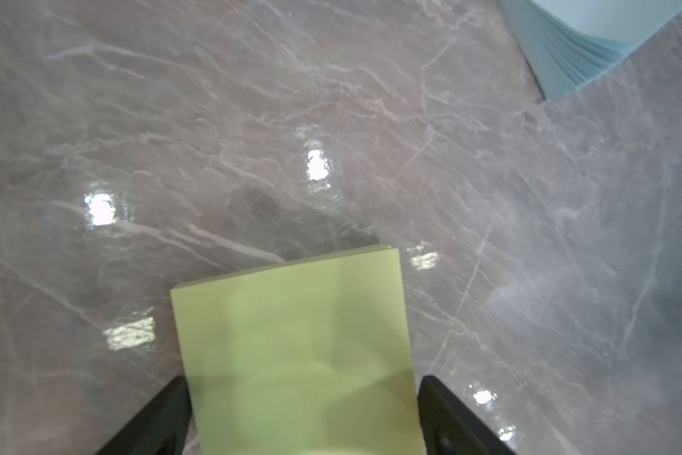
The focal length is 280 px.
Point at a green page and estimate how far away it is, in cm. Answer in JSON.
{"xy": [294, 333], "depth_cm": 9.3}
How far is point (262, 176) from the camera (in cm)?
10.1
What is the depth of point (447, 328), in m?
0.12
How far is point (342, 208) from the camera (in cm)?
10.7
